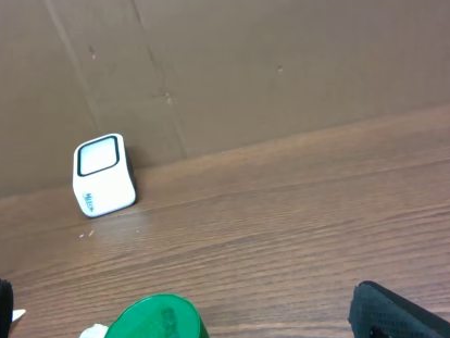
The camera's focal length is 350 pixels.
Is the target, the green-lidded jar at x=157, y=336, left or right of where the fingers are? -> left
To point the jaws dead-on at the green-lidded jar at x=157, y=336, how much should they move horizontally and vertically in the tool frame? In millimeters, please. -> 17 left, then 115 down
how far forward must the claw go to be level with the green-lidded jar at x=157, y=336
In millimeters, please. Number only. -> 84
